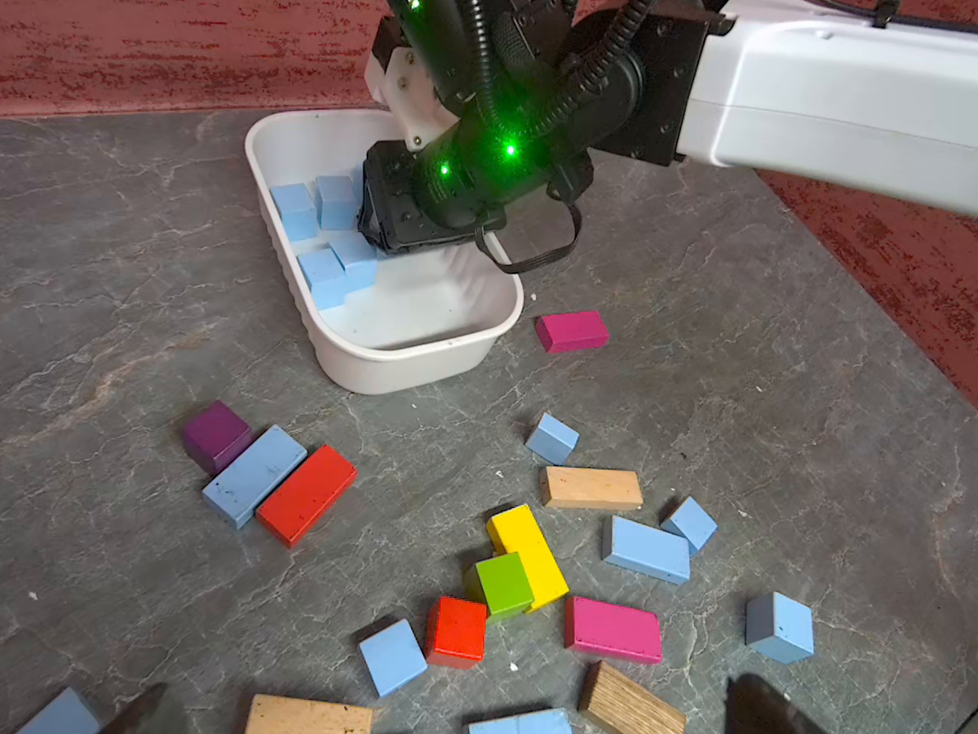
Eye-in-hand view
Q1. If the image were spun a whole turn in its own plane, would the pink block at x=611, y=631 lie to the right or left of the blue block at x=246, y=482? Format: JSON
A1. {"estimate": "right"}

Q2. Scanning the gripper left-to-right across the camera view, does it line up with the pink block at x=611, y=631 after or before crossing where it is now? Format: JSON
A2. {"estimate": "after"}

